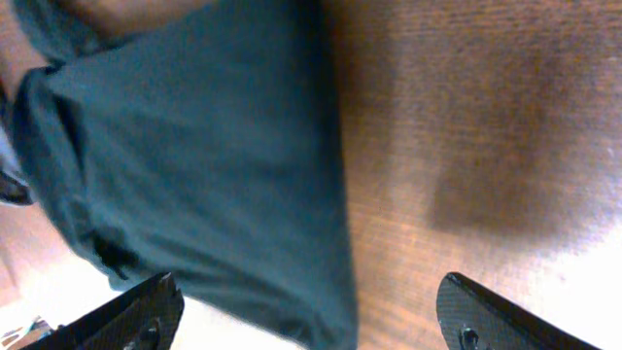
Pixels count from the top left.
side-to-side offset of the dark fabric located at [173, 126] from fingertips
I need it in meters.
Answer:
0.075m to the left
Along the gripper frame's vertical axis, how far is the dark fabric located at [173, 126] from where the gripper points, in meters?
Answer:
0.023m up
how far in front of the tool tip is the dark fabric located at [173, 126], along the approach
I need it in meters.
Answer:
0.097m
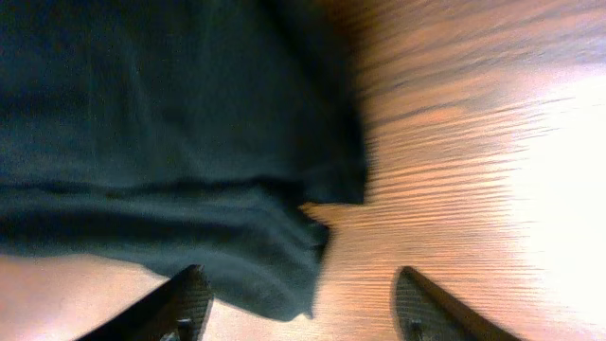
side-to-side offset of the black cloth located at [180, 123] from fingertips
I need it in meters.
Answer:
0.046m to the left
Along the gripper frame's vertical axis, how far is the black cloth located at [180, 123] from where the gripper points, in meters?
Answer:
0.038m up
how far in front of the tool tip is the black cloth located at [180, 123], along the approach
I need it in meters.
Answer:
0.042m
